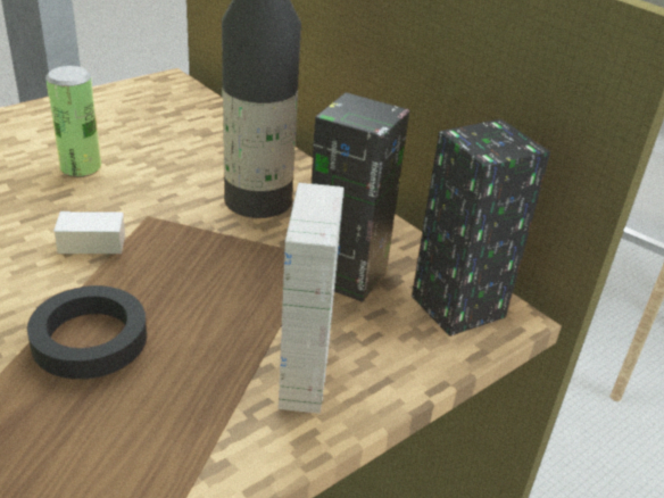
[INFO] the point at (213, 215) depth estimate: 96.0 cm
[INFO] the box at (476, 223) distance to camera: 72.5 cm
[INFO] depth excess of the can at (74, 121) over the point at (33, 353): 23.4 cm
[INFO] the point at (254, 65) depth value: 84.6 cm
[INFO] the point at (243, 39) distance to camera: 83.1 cm
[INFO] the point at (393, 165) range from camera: 78.3 cm
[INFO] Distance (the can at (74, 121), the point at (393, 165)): 42.7 cm
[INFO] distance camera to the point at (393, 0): 91.0 cm
